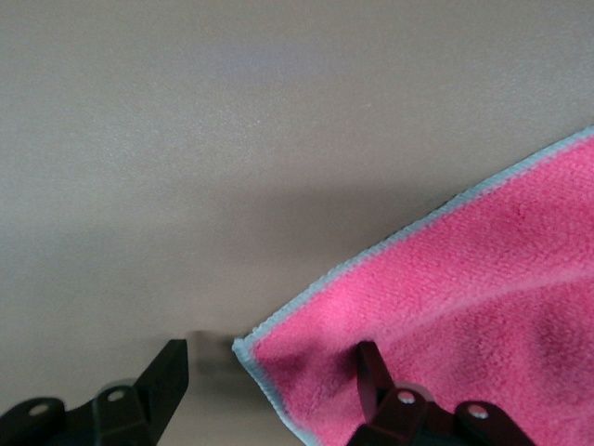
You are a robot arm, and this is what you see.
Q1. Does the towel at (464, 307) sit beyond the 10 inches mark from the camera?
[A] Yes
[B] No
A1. [B] No

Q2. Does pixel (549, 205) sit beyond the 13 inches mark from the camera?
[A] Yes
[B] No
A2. [B] No

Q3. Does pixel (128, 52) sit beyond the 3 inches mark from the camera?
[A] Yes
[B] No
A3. [A] Yes

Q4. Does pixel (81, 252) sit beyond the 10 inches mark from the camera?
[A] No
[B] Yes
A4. [A] No

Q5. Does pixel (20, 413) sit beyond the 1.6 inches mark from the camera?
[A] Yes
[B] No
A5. [A] Yes

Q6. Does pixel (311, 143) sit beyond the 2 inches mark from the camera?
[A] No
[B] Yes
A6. [B] Yes

